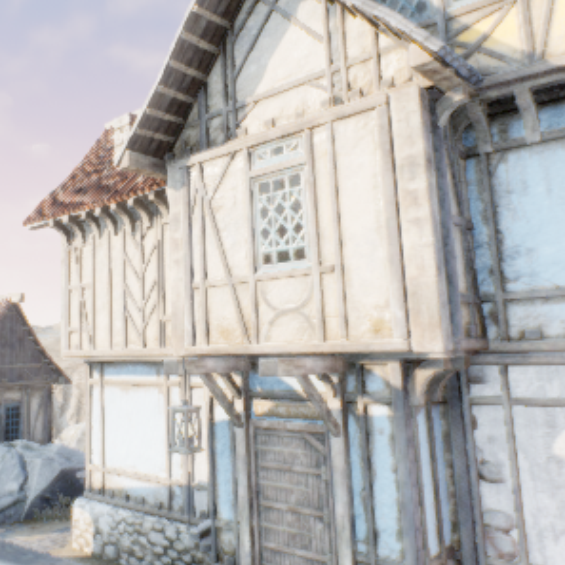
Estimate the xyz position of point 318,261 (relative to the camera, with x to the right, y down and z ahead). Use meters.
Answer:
(0.39, -0.28, 7.81)

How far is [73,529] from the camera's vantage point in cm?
1267

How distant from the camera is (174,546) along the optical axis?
11.0 m

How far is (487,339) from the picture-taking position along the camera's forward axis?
7.85 meters

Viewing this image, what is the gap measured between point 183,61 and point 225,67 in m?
0.66

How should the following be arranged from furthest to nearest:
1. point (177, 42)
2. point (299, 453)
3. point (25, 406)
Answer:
point (25, 406) > point (177, 42) > point (299, 453)

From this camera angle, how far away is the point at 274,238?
824 centimetres

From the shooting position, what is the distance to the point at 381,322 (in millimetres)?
7356

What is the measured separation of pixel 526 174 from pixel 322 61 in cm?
286

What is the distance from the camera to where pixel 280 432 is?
8.21 metres

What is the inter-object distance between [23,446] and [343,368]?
41.7ft

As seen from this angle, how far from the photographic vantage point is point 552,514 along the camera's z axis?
24.5 feet

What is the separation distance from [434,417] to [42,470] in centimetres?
1160

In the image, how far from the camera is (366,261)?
7.50 meters

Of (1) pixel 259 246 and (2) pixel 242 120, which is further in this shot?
(2) pixel 242 120

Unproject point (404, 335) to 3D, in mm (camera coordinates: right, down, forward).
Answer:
(1270, 565, 7157)

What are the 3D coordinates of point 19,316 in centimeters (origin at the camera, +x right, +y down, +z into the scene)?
(-903, 117, 1967)

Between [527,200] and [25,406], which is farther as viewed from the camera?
[25,406]

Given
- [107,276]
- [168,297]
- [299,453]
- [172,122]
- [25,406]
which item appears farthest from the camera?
[25,406]

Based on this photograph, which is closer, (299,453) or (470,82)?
(470,82)

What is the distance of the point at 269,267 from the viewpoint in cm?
827

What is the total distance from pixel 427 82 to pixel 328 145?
1313mm

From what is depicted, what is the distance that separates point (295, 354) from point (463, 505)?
2564 mm
